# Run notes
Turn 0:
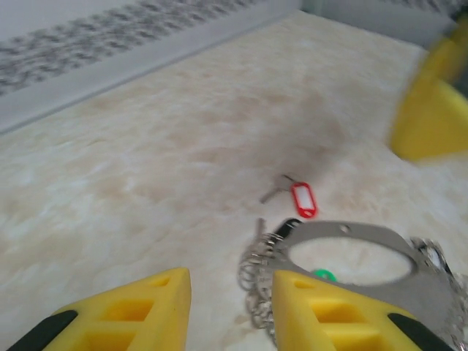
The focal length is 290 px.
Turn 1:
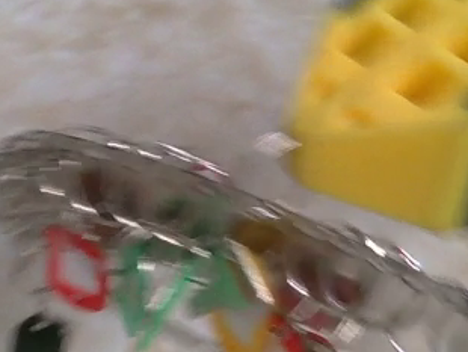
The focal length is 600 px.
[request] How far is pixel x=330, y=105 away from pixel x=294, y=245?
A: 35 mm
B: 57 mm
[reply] A: 35 mm
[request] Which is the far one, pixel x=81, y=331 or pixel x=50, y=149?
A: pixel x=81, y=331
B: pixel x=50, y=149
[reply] A: pixel x=81, y=331
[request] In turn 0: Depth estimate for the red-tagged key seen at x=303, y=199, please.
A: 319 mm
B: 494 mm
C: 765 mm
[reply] A: 319 mm
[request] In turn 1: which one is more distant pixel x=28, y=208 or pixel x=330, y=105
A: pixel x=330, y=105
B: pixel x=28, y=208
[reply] B: pixel x=28, y=208
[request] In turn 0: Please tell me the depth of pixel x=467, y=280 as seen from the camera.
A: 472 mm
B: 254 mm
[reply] B: 254 mm
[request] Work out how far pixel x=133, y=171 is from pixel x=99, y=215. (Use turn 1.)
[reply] 17 mm
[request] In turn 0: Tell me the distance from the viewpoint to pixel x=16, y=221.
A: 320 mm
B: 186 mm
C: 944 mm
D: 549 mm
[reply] A: 320 mm
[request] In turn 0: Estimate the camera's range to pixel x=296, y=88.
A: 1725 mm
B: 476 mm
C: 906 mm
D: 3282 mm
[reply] B: 476 mm
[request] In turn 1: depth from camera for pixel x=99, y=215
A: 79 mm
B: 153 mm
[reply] B: 153 mm
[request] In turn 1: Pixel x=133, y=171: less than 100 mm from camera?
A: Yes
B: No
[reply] B: No
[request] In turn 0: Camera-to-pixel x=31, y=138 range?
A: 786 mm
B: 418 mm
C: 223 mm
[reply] B: 418 mm
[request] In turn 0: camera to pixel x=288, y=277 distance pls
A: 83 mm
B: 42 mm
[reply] A: 83 mm
